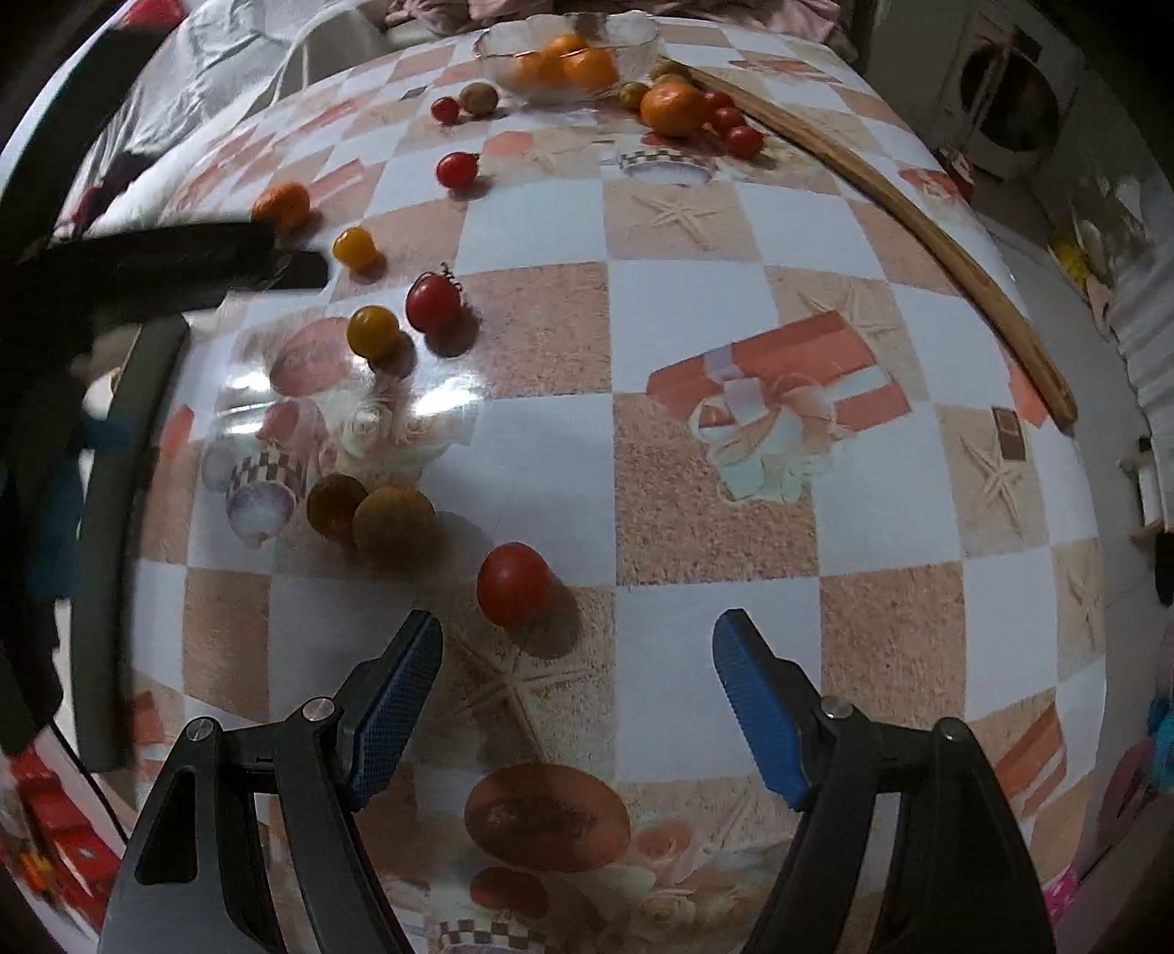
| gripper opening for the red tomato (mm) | 23 |
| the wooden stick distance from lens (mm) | 153 |
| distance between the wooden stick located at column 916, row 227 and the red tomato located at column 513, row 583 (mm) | 259 |
